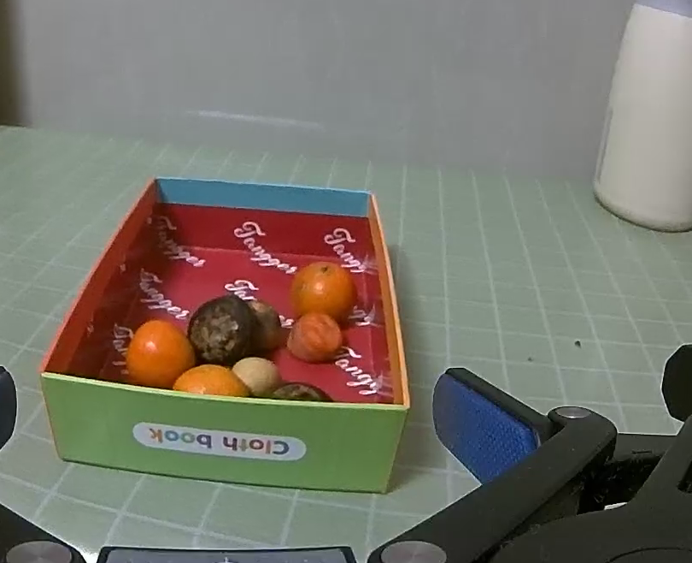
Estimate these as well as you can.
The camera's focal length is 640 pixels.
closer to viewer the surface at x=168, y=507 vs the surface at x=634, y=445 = The surface at x=634, y=445
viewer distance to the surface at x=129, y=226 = 406 mm
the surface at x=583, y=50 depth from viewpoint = 652 mm
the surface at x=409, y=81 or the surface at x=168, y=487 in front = The surface at x=168, y=487
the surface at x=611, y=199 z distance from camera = 624 mm
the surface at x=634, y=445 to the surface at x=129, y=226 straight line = 370 mm
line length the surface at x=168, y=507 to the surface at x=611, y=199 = 533 mm
